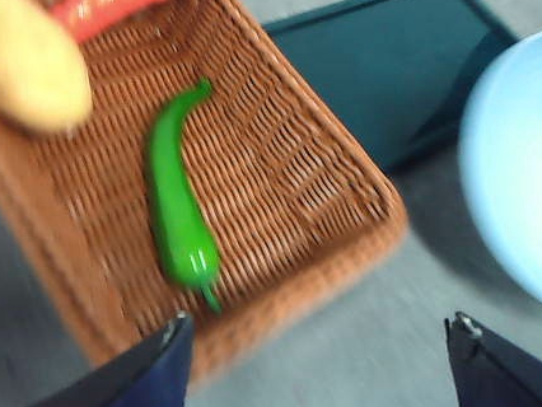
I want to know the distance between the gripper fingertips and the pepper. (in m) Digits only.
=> 0.219
